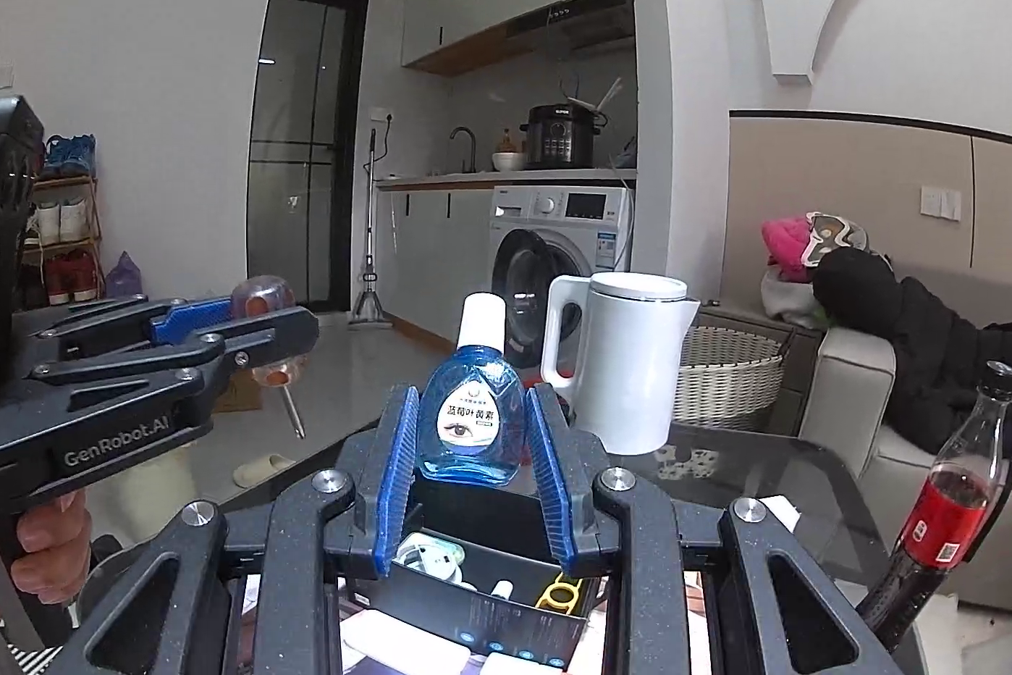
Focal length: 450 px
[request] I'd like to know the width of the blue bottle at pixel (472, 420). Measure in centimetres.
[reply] about 2.6 centimetres
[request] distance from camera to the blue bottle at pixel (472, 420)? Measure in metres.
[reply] about 0.111 metres
